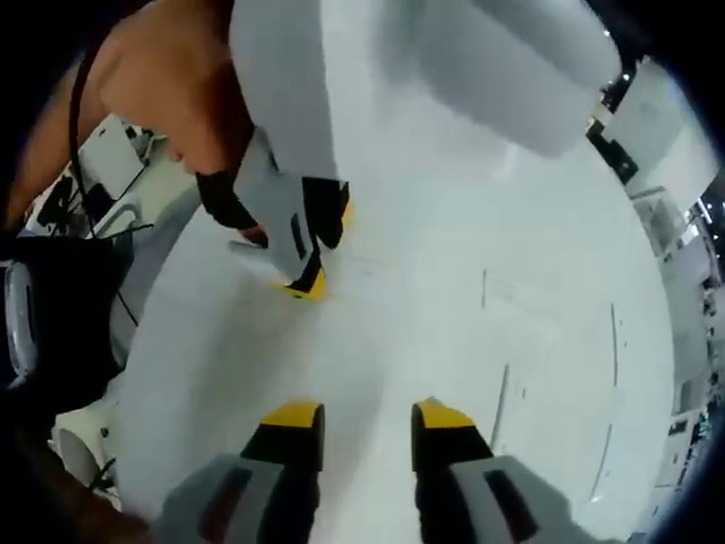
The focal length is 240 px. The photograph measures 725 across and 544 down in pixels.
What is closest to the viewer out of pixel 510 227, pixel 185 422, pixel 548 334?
pixel 185 422

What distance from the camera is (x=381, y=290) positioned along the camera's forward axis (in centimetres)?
19.0

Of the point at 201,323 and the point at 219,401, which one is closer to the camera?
the point at 219,401

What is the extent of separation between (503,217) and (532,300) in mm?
107

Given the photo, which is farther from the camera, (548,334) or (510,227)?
(510,227)

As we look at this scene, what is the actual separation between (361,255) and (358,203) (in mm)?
61

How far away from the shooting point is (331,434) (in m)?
0.14

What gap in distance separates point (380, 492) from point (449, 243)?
223 millimetres

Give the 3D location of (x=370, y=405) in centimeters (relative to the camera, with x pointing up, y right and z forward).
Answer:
(-8.2, 0.4, 15.5)

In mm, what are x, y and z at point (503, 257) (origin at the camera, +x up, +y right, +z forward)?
(32, 144, 219)

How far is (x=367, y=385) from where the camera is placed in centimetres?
16.0

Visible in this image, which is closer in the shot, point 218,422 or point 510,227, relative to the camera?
point 218,422

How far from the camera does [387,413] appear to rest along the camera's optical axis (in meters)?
0.15

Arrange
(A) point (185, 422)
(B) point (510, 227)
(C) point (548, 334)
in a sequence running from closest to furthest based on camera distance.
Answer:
(A) point (185, 422) < (C) point (548, 334) < (B) point (510, 227)

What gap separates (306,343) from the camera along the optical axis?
0.17m

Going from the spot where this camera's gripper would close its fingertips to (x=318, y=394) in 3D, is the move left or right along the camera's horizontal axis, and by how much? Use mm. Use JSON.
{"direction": "left", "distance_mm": 44}

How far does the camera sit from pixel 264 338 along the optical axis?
0.17 meters

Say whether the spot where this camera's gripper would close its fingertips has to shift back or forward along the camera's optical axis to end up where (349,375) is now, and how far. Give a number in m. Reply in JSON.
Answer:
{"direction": "forward", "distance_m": 0.034}

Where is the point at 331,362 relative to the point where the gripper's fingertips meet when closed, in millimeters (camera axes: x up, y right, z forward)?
(3, -36, 37)

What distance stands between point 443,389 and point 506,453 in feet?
0.30

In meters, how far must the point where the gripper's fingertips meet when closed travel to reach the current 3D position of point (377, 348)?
0.05

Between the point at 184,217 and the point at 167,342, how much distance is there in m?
0.15

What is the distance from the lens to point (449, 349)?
176mm

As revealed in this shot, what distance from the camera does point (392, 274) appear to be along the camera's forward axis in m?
0.20

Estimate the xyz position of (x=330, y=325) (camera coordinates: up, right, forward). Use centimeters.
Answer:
(-2.8, -2.6, 17.5)

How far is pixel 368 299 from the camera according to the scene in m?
0.19

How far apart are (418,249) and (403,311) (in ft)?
0.20
